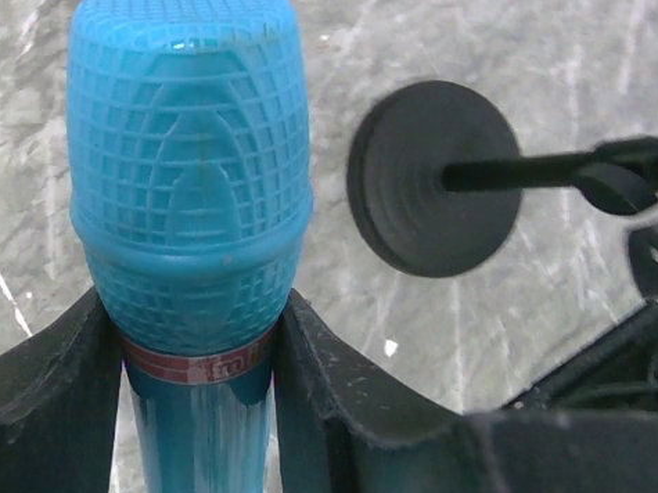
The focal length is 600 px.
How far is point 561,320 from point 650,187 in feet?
0.676

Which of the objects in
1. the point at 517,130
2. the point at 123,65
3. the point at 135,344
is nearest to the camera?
the point at 123,65

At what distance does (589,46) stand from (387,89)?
16.1 cm

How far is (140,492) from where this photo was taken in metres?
0.298

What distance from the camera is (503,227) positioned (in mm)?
380

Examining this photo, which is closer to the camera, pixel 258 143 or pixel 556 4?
pixel 258 143

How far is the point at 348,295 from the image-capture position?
0.349 meters

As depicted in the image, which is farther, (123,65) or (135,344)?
(135,344)

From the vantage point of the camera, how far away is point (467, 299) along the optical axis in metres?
0.387

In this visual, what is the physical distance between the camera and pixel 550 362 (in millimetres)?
418

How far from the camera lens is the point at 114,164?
8.6cm

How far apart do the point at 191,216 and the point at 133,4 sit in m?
0.033

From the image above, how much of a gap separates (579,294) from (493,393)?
9.2cm

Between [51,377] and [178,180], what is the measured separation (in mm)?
34

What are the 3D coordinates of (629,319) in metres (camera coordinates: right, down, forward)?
(0.203, 0.049, 0.450)

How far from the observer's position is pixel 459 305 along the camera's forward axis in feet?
1.259

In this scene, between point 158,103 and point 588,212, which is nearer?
point 158,103

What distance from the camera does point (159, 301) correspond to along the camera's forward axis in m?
0.099

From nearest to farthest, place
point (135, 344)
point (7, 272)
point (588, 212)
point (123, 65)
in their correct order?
point (123, 65) → point (135, 344) → point (7, 272) → point (588, 212)

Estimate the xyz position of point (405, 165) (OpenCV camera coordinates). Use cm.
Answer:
(4.1, -4.6, 34.6)

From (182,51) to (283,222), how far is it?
0.033m

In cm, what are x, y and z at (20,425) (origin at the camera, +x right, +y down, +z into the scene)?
(-3.5, 2.1, 6.4)

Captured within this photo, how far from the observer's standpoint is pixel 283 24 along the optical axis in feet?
0.282
